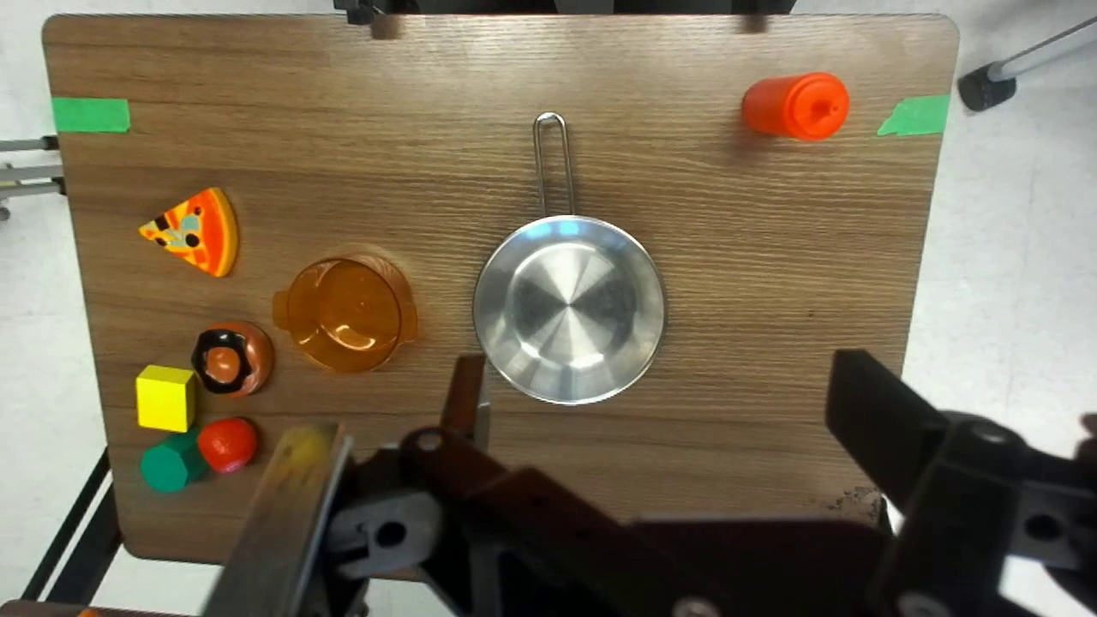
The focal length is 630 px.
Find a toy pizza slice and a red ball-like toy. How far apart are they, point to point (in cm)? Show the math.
Toy pizza slice: at (197, 232), depth ≈ 45.9 cm
Red ball-like toy: at (229, 445), depth ≈ 48.3 cm
Offset across the image ≈ 16.1 cm
Depth offset = 48.3 - 45.9 = 2.4 cm
Total distance = √(offset across the image² + depth offset²) = √(16.1² + 2.4²) = 16.3 cm
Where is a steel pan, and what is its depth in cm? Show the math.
Position in the image: (569, 309)
Edge pixels: (504, 241), (664, 298)
Size in the image = √((664 - 504)² + (298 - 241)²) = 170 px
Physical size ≈ 11.9 cm
Distance = focal length · physical size / size in the image = 630 · 11.9 / 170 = 44.1 cm
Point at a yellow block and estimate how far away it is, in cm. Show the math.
Position in the image: (165, 399)
Edge pixels: (161, 431), (169, 367)
Size in the image = √((169 - 161)² + (431 - 367)²) = 64 px
Physical size ≈ 5.0 cm
Distance = focal length · physical size / size in the image = 630 · 5.0 / 64 = 49.2 cm
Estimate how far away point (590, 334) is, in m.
0.466
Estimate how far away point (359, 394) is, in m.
0.498
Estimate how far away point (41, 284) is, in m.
1.264
